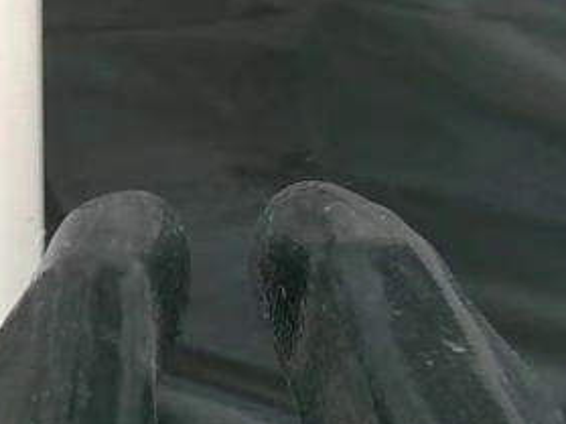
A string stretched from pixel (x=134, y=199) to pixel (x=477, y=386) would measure 4.1 centimetres.
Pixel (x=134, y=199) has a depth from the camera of 8.9 centimetres.
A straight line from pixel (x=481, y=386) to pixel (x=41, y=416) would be 3.3 centimetres long.
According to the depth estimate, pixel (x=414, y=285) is 7.5 centimetres from the camera.
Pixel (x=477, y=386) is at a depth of 6.6 centimetres.
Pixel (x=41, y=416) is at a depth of 6.0 centimetres.
